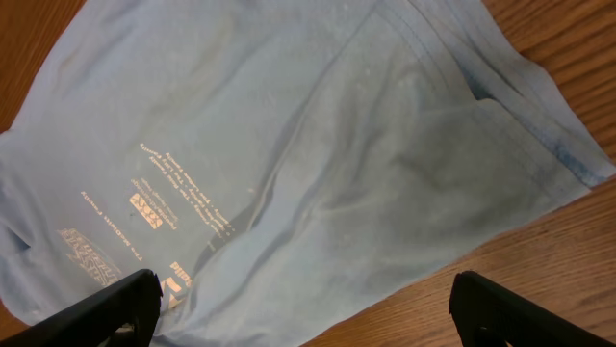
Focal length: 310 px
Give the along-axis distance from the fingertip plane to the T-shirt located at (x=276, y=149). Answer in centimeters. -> 15.9
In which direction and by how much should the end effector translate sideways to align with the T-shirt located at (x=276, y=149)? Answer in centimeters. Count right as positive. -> -2.3
